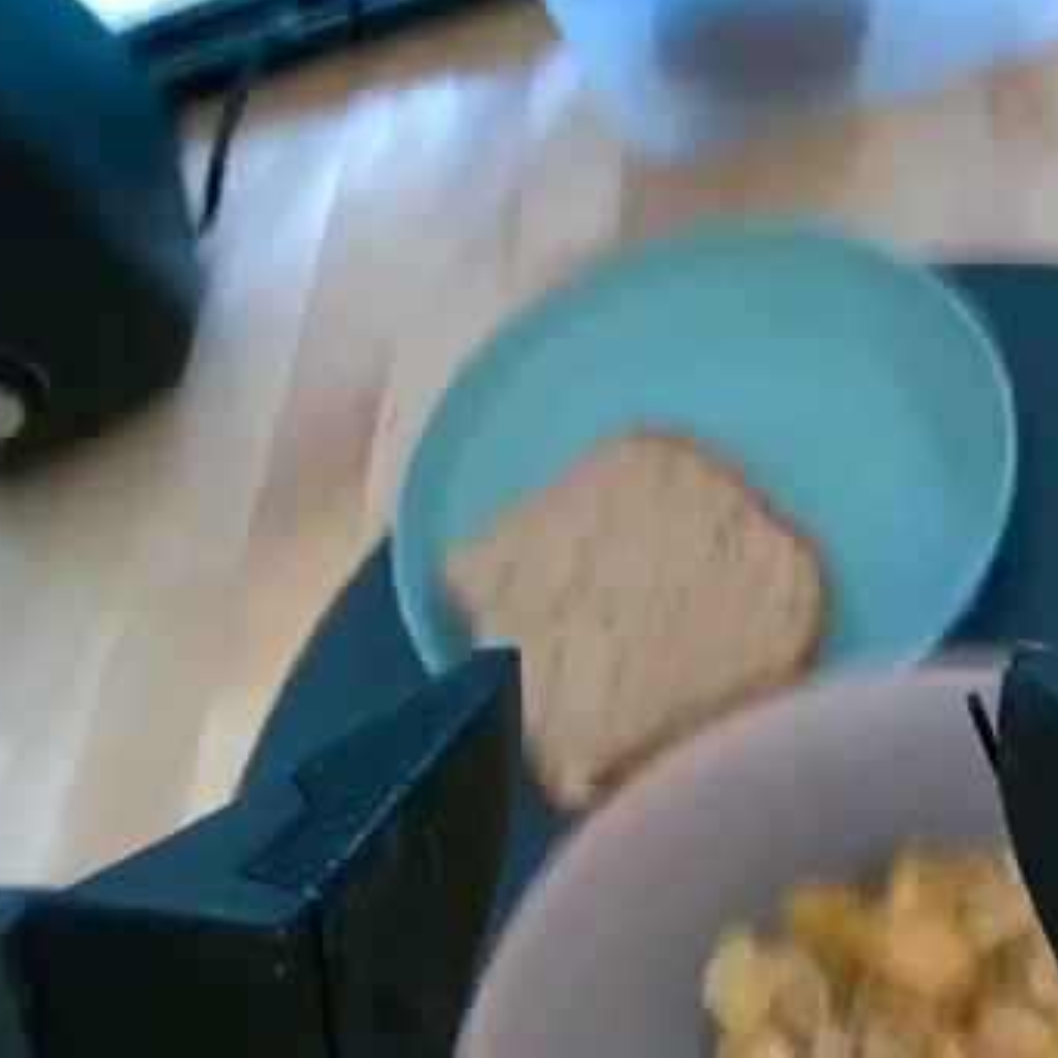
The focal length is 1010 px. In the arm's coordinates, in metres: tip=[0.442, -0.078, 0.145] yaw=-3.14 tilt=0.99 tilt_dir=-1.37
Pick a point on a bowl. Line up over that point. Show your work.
Bowl: pixel (895, 876)
Spot straight below the gripper: (880, 930)
Gap right in the picture ≈ 0.004 m
Gap up in the picture ≈ 0.011 m
Picture right, in the arm's axes = (cos(yaw), sin(yaw)) = (cos(-3.14), sin(-3.14)) = (-1.000, -0.002)
Picture up, in the arm's axes = (-sin(yaw), cos(yaw)) = (0.002, -1.000)
Move = gap right × picture right + gap up × picture up = 0.004 × (-1.000, -0.002) + 0.011 × (0.002, -1.000) = (-0.004, -0.011) m
Goal = tip + move = (0.442, -0.078) + (-0.004, -0.011) = (0.438, -0.089) m
Distance to move = √((-0.004)² + (-0.011)²) = 0.012 m
Lined up already (within 0.02 m)? 0.012 < 0.02, so yes
